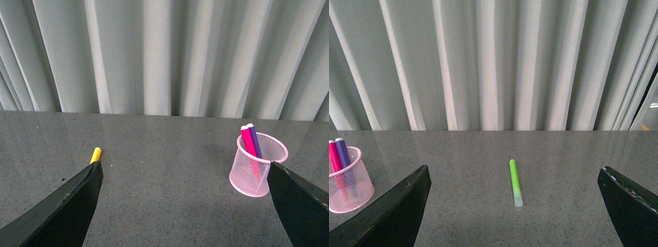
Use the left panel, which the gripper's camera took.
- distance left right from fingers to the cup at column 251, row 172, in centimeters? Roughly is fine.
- Maybe 15 cm to the right.
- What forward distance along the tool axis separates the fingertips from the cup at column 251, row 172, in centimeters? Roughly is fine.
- 20 cm forward.
